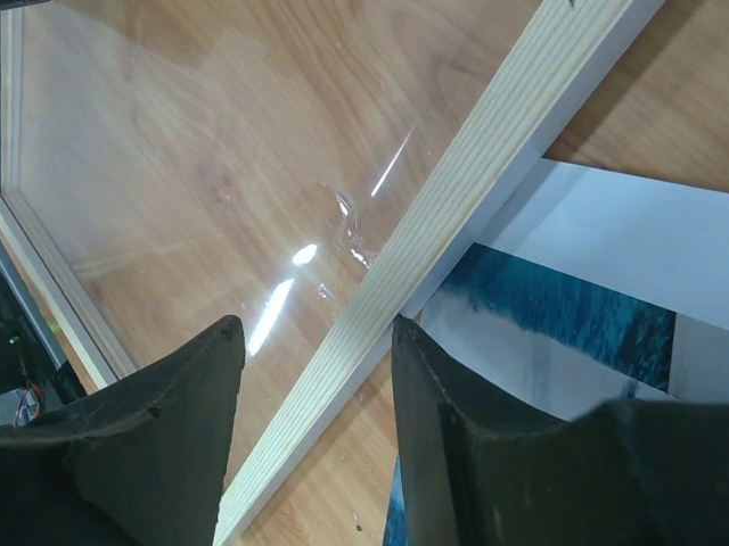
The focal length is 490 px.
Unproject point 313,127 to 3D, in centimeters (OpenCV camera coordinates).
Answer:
(-1.9, -5.3, 17.6)

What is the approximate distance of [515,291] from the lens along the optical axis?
0.145m

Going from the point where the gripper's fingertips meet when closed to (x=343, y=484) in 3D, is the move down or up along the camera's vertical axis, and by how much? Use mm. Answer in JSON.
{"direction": "down", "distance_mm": 77}

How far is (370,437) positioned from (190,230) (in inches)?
5.21

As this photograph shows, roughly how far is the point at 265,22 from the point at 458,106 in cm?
8.5

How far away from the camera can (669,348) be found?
0.122 meters

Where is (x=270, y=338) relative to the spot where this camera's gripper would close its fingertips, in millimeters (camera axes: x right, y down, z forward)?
(-27, 13, 73)

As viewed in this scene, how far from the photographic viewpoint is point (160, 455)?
0.247 ft

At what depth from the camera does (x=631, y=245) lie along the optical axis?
12.4 cm

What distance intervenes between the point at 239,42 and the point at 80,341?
24.2 cm

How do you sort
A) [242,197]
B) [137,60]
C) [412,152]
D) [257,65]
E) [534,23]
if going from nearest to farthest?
[534,23]
[412,152]
[257,65]
[242,197]
[137,60]

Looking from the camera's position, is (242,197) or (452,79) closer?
(452,79)

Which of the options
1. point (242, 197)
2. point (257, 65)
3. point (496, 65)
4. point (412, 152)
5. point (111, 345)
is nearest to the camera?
point (496, 65)

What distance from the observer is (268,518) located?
10.37 inches

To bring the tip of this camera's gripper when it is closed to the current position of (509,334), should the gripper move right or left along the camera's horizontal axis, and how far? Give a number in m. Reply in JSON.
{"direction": "right", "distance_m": 0.060}

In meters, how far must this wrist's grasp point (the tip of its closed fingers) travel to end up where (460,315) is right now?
0.048

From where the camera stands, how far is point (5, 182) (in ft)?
1.234

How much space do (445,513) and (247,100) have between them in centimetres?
17.0

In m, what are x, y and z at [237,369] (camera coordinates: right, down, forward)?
(-0.036, 0.027, 0.137)

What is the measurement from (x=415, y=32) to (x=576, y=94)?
54mm

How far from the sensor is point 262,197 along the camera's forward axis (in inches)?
7.95

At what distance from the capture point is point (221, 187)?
0.709 feet

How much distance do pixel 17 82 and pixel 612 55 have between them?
37.6 centimetres

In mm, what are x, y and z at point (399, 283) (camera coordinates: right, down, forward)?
(10, 3, 148)

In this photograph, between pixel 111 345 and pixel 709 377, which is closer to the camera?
pixel 709 377

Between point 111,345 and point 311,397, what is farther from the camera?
point 111,345

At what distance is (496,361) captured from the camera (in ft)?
0.508
